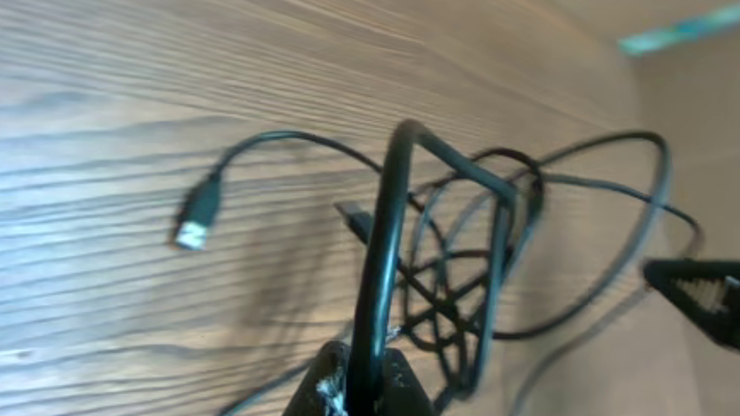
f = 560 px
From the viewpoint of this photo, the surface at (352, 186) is 16 inches away.
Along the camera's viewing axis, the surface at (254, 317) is 13 inches out.
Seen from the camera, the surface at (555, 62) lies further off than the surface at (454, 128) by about 8 inches.
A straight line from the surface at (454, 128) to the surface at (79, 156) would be 13 inches long.
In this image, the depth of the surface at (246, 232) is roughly 13 inches.
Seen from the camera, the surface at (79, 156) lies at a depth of 10 inches.
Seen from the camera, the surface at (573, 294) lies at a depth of 25 inches.
